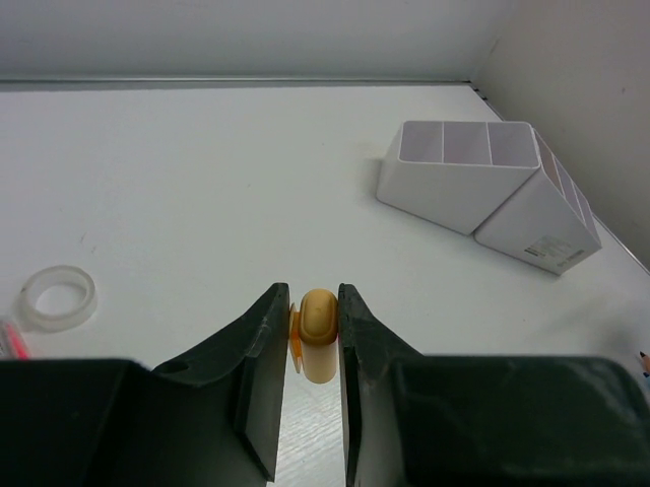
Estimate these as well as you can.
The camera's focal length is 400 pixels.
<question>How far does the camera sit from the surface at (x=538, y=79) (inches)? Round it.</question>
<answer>Roughly 31in</answer>
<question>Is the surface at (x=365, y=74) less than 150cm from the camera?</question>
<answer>Yes</answer>
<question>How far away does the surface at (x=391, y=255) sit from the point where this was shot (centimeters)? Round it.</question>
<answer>Roughly 47cm</answer>
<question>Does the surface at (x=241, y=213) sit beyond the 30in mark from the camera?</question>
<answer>No</answer>
